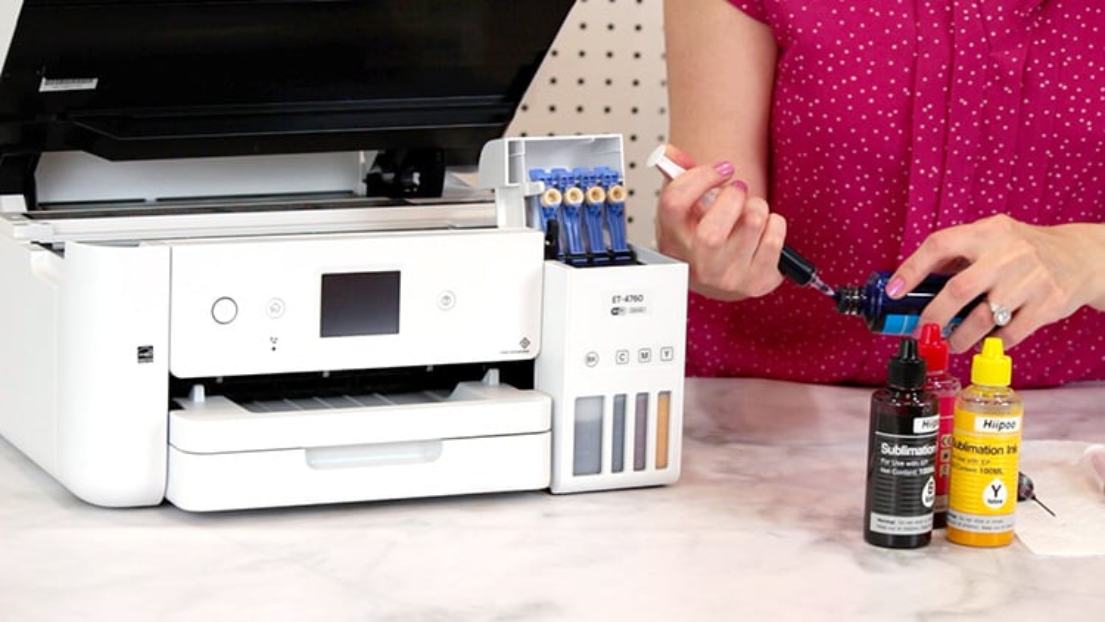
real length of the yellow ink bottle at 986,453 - 0.12 m
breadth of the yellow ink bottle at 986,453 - 0.04 m
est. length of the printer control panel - 0.22 m
